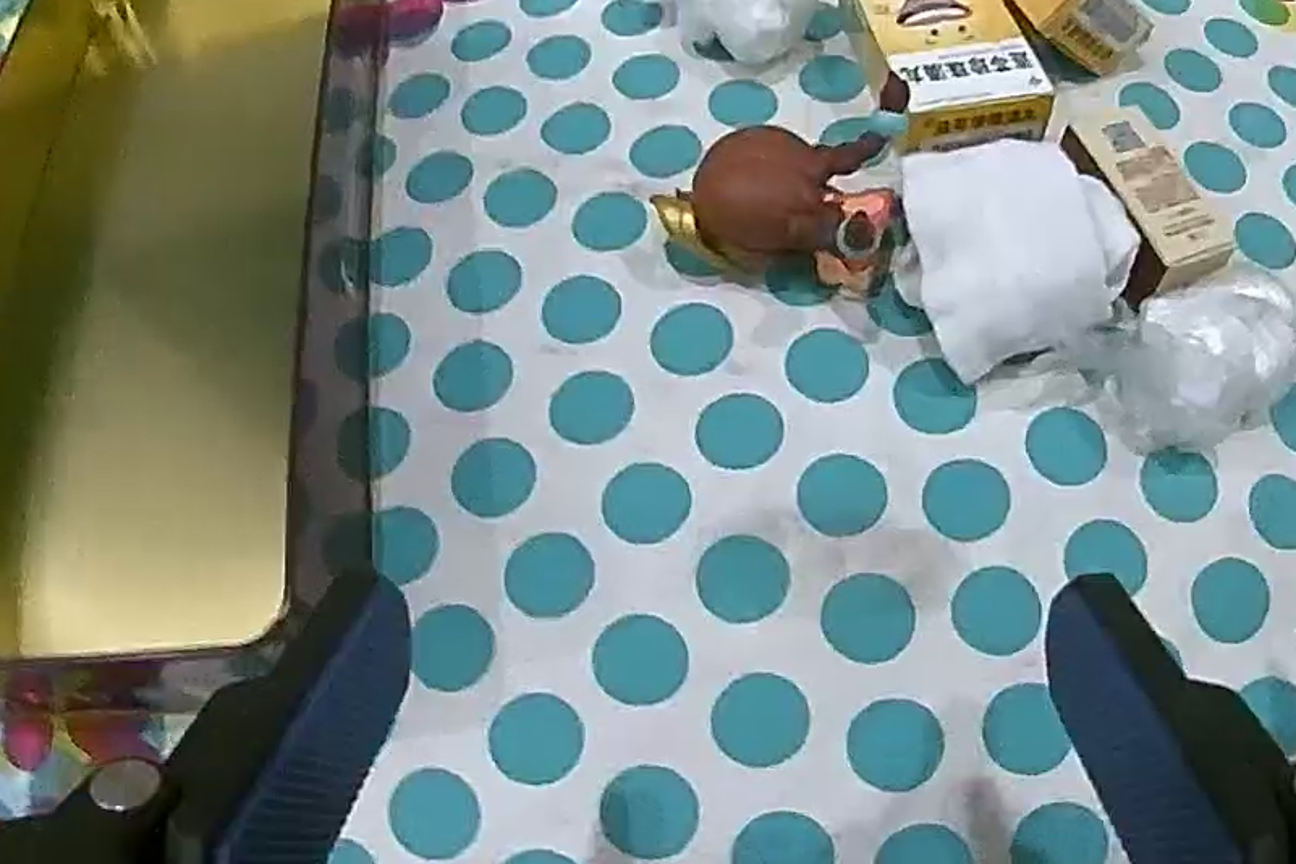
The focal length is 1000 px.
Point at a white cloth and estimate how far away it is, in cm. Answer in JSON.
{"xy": [1024, 243], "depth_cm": 26.0}
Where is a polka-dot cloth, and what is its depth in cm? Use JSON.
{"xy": [727, 761], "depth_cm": 22.8}
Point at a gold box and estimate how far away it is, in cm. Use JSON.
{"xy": [115, 491], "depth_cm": 26.8}
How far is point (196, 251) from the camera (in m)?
0.318
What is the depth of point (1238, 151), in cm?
33.0
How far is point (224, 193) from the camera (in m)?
0.332
